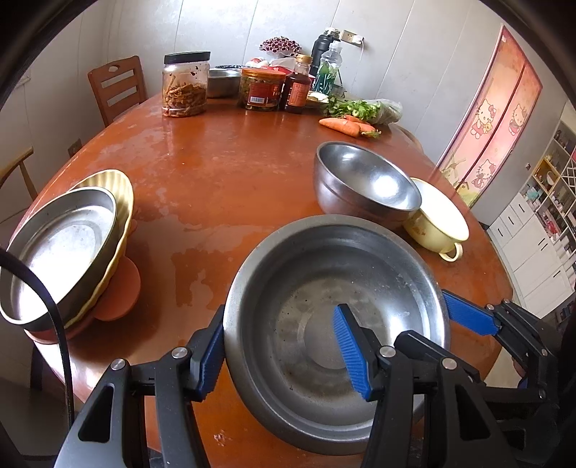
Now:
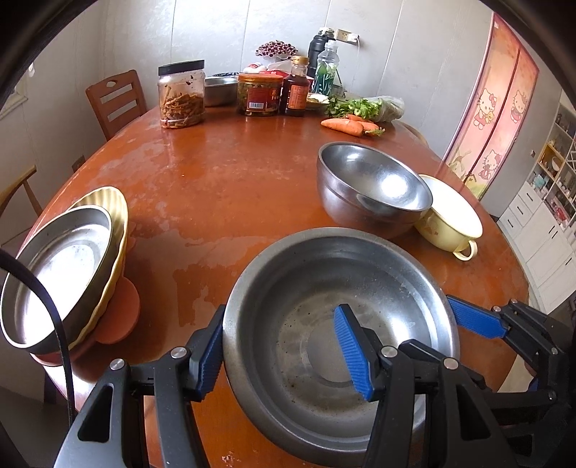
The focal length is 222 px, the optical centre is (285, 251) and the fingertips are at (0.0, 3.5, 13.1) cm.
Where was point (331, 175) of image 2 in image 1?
[327, 172]
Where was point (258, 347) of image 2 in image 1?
[257, 338]
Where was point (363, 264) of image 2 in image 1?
[361, 253]
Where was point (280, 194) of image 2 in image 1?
[276, 188]
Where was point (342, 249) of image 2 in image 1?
[341, 238]
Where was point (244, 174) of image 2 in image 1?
[242, 166]
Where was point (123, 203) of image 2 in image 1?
[128, 185]
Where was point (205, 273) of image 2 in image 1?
[202, 257]
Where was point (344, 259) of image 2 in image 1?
[343, 246]
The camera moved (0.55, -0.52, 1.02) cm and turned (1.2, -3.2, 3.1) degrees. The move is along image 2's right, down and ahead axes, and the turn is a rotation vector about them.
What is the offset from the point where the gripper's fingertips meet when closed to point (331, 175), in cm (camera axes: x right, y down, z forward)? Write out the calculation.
Same point in image 1: (327, 172)
Lens distortion: small
Without the rotation = (327, 172) rotated by (-1.2, 3.2, -3.1) degrees = (335, 174)
Parallax in x = 335 - 331 = 4 px, too small to triangulate
Estimated depth ~ 16.4 cm
Right of the camera ~ 3.6 cm
Down from the camera ~ -5.9 cm
Offset = (right, down, depth) - fingertips = (3.6, -5.9, 16.4) - (0.0, 3.5, 13.1) = (3.6, -9.4, 3.3) cm
Between the fingers? no
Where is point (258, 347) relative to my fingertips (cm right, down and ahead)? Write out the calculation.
Same point in image 1: (257, 338)
Lens distortion: too large to triangulate
Estimated depth ~ 11.7 cm
Right of the camera ~ -1.6 cm
Down from the camera ~ 5.5 cm
Offset = (right, down, depth) - fingertips = (-1.6, 5.5, 11.7) - (0.0, 3.5, 13.1) = (-1.6, 2.0, -1.4) cm
Between the fingers? maybe
